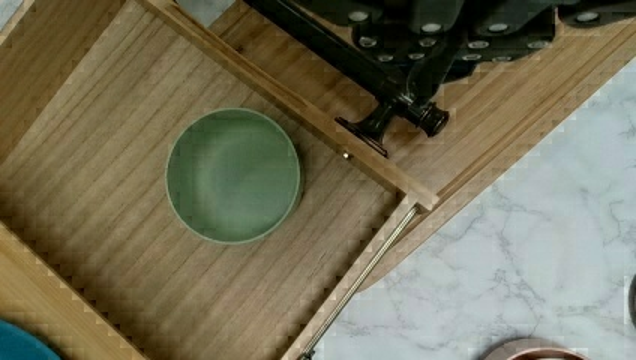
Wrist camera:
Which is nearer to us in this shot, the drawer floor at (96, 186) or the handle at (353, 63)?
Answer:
The handle
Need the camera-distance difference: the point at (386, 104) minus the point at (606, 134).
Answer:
-6.5 cm
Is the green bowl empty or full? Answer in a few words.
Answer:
It looks empty
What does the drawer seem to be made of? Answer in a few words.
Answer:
Light brown wood
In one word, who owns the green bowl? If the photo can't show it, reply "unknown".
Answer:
Unknown
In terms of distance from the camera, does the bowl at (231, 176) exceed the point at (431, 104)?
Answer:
Yep
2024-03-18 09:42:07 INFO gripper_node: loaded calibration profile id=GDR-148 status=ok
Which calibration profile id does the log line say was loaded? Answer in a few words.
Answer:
GDR-148
